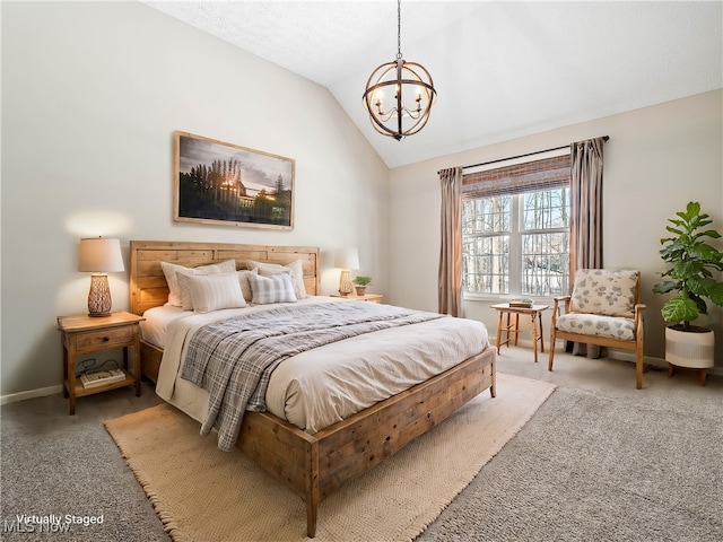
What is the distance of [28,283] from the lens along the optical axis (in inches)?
108

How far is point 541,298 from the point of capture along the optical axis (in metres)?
4.50

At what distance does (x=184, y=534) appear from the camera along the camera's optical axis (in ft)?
4.67

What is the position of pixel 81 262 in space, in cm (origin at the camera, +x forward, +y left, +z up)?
(275, 216, 7)

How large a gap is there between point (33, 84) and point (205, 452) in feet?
9.98

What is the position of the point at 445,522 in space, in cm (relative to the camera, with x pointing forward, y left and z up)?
(150, -36, -106)

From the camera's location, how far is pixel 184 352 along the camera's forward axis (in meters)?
2.34

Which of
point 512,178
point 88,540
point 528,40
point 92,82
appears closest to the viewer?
point 88,540

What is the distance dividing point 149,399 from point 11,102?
2.45m

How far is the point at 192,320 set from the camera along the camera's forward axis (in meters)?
2.55

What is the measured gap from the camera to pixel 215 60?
375 centimetres

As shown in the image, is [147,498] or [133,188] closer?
[147,498]

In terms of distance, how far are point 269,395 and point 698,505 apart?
6.59 feet

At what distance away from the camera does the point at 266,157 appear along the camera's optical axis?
4.18 meters

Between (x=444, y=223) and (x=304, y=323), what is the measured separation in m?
3.30

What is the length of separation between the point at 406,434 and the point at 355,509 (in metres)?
0.47

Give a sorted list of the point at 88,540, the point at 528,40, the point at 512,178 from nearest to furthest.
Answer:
the point at 88,540 < the point at 528,40 < the point at 512,178

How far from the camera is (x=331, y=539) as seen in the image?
55.8 inches

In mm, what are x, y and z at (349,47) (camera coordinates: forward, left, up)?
(4020, 134, 2522)

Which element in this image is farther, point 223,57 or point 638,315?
point 223,57

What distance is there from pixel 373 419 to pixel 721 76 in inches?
172

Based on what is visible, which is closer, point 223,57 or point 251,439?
point 251,439

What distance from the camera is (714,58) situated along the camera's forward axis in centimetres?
317
